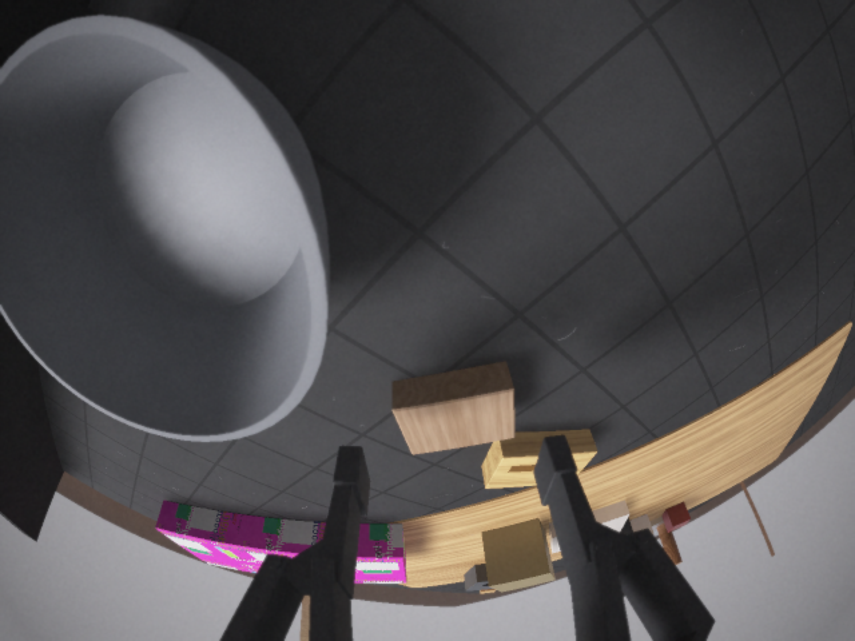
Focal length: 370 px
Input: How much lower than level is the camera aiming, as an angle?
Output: 51 degrees.
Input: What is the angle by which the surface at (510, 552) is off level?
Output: 90 degrees.
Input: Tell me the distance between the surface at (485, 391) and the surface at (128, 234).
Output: 164 millimetres.
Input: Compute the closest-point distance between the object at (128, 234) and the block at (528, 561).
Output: 289 millimetres.
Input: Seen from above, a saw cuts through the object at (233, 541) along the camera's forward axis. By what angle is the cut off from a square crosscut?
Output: 2 degrees.
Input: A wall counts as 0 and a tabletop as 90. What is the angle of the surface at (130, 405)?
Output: 6 degrees.
